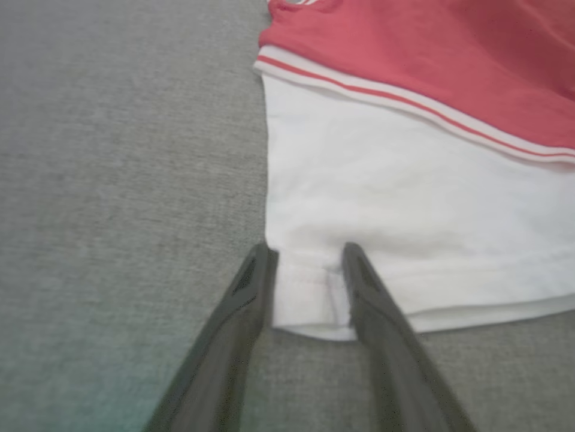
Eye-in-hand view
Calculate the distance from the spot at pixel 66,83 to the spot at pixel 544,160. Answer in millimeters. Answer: 212 mm
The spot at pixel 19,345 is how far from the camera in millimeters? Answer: 73 mm
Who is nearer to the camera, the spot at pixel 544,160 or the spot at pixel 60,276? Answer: the spot at pixel 60,276
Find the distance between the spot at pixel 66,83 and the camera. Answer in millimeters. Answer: 122 mm
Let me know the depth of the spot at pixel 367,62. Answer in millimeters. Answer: 153 mm
